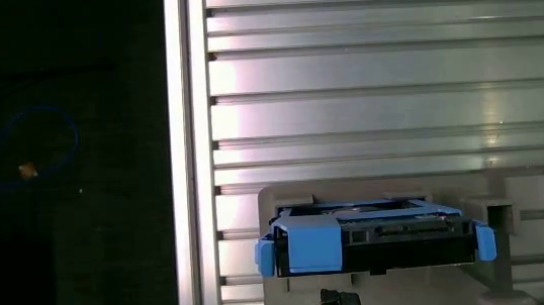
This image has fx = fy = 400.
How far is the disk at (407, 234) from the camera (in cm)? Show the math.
Actual span ~ 11.4 cm
Opposite edges: (257, 243), (493, 230)
Span in the image = sqrt((493 - 257)**2 + (243 - 230)**2) = 236 px
Depth = focal length * actual span / span in the image = 400 * 11.4 / 236 = 19.3 cm
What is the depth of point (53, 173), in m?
1.153
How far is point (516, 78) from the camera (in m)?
0.363
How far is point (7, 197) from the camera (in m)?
1.144
